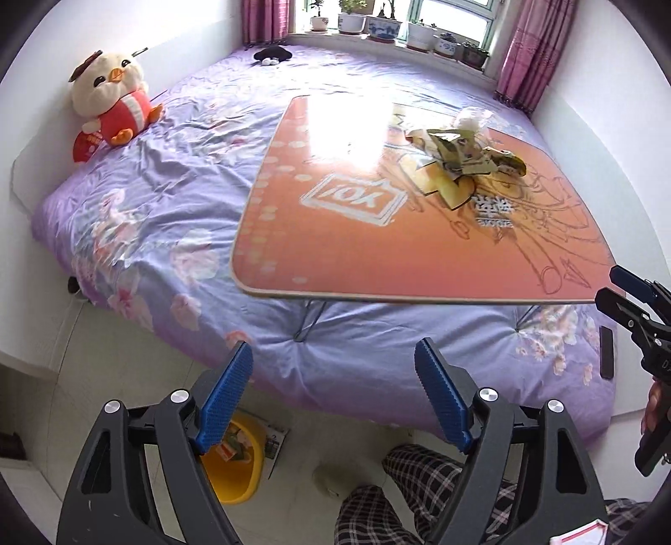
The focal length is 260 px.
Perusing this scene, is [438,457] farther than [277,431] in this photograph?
No

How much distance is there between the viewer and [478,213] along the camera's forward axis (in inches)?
9.36

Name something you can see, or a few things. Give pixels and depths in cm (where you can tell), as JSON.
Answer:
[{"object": "plush chick", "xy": [113, 97]}, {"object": "purple-sheeted bed", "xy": [138, 235], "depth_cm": 46.4}, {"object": "yellow bin", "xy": [235, 465], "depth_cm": 52.8}]

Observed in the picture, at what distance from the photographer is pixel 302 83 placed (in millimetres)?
960

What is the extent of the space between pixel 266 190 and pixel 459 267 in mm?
187

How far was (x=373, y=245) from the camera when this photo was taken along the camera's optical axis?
0.204 m

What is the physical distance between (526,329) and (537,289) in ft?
1.260

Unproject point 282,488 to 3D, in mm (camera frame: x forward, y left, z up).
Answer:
(630, 173, -711)

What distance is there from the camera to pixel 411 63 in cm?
123.6

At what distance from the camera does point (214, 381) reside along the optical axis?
0.283 ft

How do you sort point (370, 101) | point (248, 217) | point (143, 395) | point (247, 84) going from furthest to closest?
point (247, 84), point (143, 395), point (370, 101), point (248, 217)

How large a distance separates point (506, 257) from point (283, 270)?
0.681ft

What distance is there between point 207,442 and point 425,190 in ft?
0.886

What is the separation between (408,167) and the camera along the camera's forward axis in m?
0.266

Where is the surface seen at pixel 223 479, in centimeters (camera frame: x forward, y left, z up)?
(44.7, 27.7, -50.7)

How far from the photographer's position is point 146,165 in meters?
0.597

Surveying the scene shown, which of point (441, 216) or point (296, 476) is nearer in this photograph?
point (441, 216)

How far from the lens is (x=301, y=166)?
251mm
